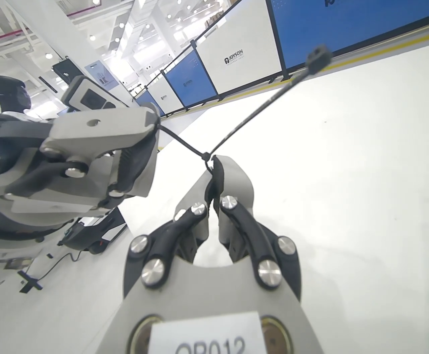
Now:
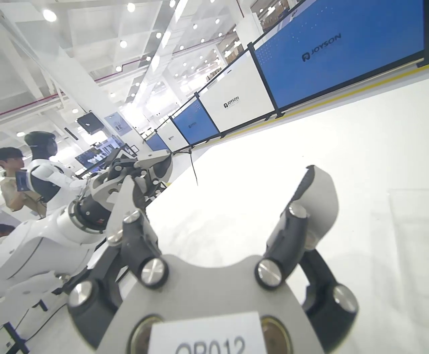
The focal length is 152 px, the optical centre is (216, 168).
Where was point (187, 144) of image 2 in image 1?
[182, 106]
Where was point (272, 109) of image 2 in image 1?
[280, 69]
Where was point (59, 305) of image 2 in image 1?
[63, 254]
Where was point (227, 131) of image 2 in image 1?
[226, 93]
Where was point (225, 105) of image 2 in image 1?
[226, 60]
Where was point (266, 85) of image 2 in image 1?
[276, 37]
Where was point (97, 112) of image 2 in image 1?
[75, 59]
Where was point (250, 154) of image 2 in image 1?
[256, 117]
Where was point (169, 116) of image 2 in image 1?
[161, 71]
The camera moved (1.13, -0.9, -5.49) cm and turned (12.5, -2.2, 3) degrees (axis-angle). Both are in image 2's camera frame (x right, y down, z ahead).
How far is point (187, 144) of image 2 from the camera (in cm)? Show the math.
In image 1: (182, 106)
Lens distortion: small
Corrected for the turn = (182, 106) rotated by (-12.5, 2.2, -3) degrees = (188, 144)
Parallax in x = 188 - 187 = 1 px, too small to triangulate
Depth by eye ≈ 412.5 cm
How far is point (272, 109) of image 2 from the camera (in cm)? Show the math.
In image 1: (280, 69)
Lens distortion: small
Corrected for the turn = (280, 69) rotated by (-12.5, 2.2, -3) degrees = (276, 107)
Parallax in x = 276 - 272 = 4 px, too small to triangulate
Depth by eye ≈ 245.5 cm
